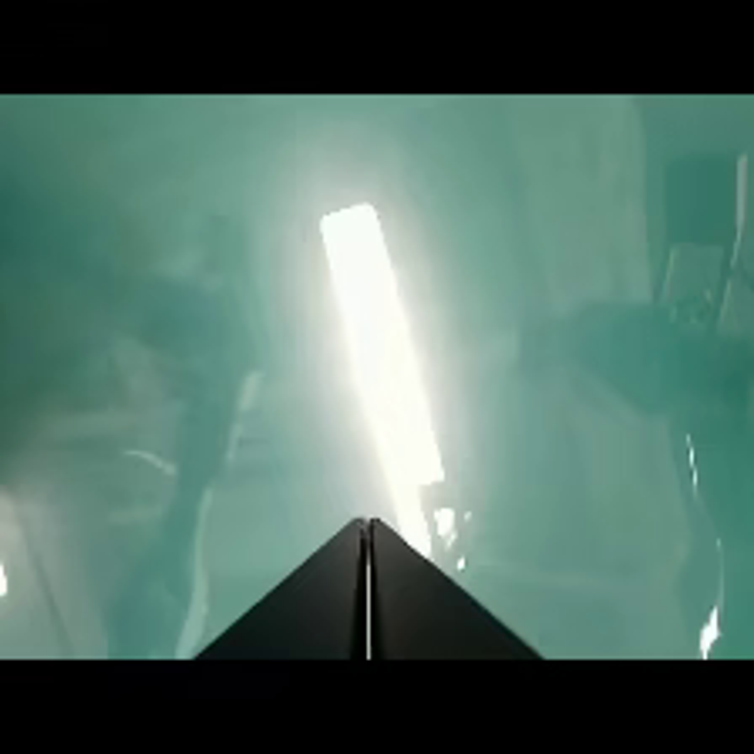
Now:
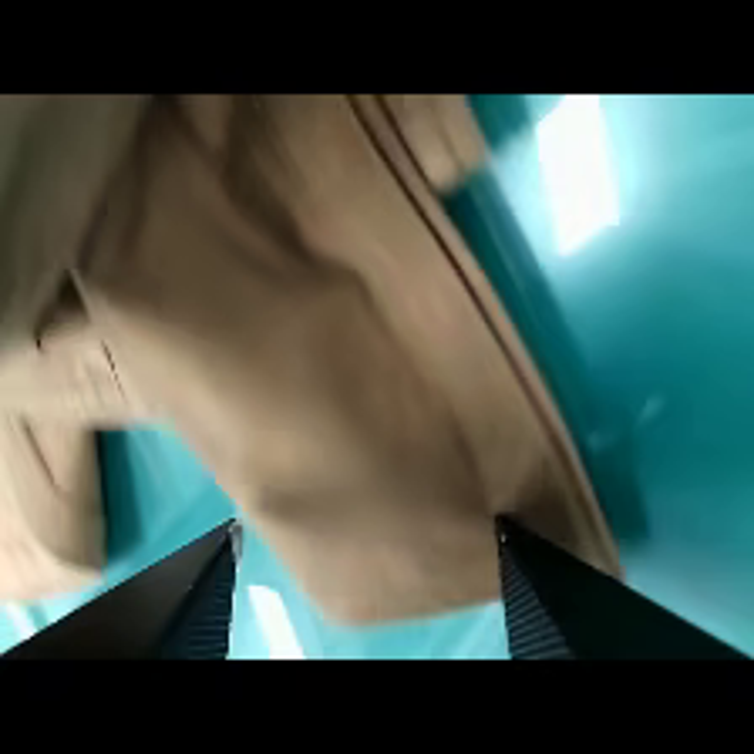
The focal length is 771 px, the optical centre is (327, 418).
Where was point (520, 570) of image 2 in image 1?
on the gripper
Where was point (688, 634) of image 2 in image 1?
on the gripper
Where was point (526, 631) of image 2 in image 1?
on the gripper
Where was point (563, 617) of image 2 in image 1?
on the gripper
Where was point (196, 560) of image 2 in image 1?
on the gripper
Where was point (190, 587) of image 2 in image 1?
on the gripper
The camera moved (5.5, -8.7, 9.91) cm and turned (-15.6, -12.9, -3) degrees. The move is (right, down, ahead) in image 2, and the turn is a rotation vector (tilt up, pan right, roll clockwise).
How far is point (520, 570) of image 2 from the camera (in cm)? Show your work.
Same point in image 1: it moves with the camera, so can't triangulate
Depth by eye ≈ 14.9 cm
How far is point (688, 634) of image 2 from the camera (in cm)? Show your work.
Same point in image 1: it moves with the camera, so can't triangulate
Depth by eye ≈ 11.3 cm
